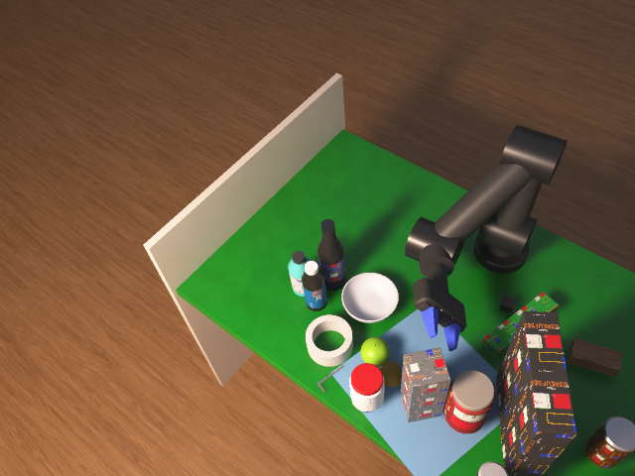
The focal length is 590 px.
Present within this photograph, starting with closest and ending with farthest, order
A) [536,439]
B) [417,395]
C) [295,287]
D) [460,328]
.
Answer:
[536,439]
[417,395]
[460,328]
[295,287]

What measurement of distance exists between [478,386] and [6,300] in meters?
1.870

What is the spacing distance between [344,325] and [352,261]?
21.3 centimetres

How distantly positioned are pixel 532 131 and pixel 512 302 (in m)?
0.394

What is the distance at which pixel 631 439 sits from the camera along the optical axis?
1076mm

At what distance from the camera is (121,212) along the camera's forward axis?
2472mm

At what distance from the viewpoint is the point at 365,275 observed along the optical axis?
1.431 meters

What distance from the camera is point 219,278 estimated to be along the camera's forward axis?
4.927 feet

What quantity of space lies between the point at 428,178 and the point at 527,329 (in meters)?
0.694

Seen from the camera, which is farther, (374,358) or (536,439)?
(374,358)

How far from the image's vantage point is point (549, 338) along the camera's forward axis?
1016 millimetres

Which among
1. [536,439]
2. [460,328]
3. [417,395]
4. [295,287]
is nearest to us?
[536,439]

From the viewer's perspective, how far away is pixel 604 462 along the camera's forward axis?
44.77 inches

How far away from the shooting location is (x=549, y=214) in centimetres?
229.2

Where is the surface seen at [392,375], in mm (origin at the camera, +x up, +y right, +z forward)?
(-292, 159, 1258)

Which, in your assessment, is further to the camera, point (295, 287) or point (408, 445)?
point (295, 287)

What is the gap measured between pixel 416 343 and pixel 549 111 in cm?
170.1

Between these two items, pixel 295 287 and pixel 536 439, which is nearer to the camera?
pixel 536 439

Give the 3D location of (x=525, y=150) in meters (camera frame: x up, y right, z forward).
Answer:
(0.180, 0.427, 1.216)

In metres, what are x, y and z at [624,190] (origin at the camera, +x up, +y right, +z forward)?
(0.186, 1.209, 2.330)

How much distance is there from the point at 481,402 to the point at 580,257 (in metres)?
0.544

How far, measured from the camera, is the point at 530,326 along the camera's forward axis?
103.2 centimetres

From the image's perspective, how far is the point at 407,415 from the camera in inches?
48.74
